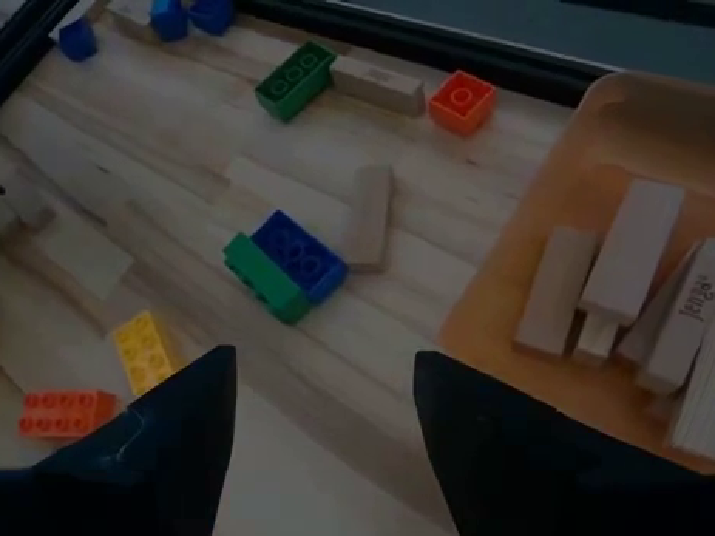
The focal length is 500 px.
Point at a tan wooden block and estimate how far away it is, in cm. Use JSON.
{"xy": [635, 244], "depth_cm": 24.9}
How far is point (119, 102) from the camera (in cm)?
49.3
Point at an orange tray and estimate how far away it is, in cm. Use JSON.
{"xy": [683, 133], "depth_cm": 27.4}
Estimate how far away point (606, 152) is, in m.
0.306
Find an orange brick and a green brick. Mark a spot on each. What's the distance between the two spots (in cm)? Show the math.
Orange brick: pixel (462, 101), depth ~ 34.7 cm
Green brick: pixel (295, 84), depth ~ 39.9 cm
Offset across the image ~ 11.9 cm
Depth offset = 39.9 - 34.7 = 5.2 cm
Distance = sqrt(offset across the image**2 + depth offset**2) = sqrt(11.9**2 + 5.2**2) = 13.0 cm
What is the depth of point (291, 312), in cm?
32.3
